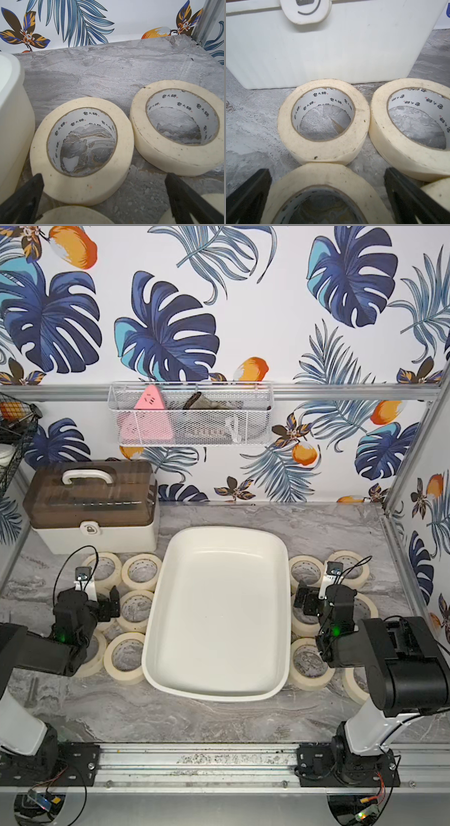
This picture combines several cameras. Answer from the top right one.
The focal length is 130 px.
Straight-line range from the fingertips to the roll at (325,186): 0.7 in.
